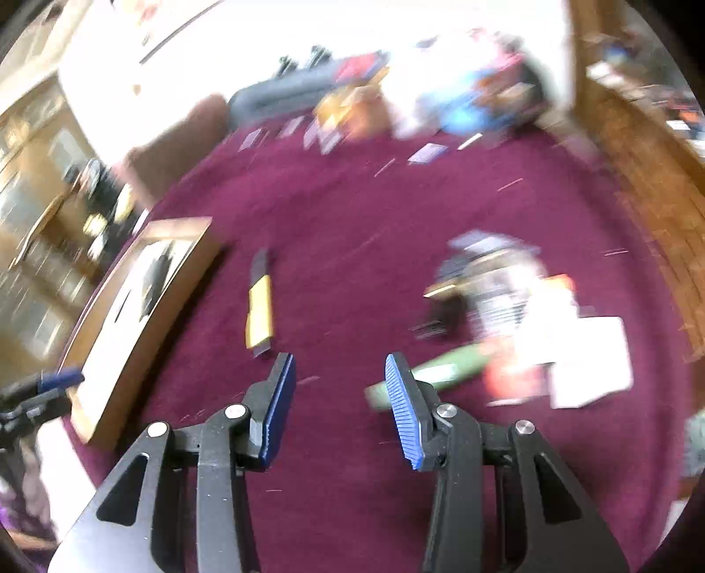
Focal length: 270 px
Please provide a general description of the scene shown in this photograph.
A gripper with two dark jaws and blue ridged pads is positioned over a surface covered in dark purple material. An open cardboard box holding a dark object stands on the left, a slender yellow and black object lies near it, and a green object rests beside a cluster of mixed items on the right. Further items are piled at the far end of the surface, where the view is blurred and brightly lit.

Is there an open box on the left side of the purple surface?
Yes, there is.

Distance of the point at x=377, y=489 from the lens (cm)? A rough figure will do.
13

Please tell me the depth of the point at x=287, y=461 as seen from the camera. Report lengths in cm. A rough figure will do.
16

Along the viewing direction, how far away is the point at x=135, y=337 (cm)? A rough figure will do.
27

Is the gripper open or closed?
The gripper is open.

